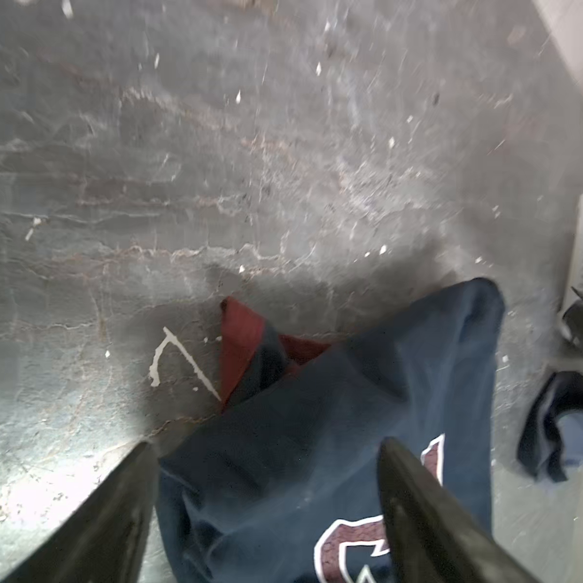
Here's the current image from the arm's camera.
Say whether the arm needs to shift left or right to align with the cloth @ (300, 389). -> right
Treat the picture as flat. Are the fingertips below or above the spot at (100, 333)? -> below
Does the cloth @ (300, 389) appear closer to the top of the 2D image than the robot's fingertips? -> yes
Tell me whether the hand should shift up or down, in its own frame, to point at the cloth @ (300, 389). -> down
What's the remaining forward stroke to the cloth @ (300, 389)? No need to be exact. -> about 2 in
